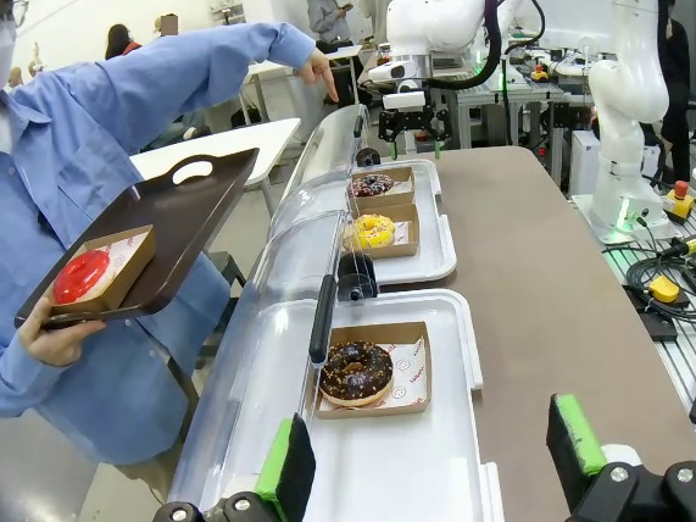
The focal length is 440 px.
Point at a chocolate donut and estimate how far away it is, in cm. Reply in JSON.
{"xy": [357, 368], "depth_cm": 51.9}
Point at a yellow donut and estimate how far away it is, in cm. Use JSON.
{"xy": [373, 231], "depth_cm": 75.3}
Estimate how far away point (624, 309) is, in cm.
57.6
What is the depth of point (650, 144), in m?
2.044
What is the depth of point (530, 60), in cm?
243.8
